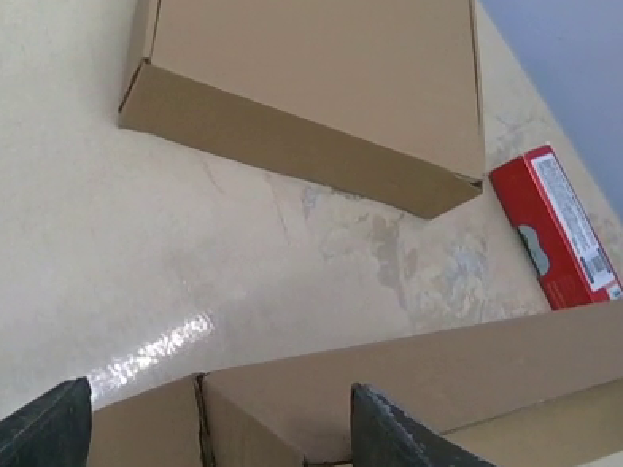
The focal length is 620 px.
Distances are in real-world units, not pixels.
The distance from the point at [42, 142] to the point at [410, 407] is 29.5cm.
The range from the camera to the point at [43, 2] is 41.2cm.
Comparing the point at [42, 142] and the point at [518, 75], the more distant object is the point at [518, 75].
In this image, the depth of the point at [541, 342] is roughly 24.9cm.
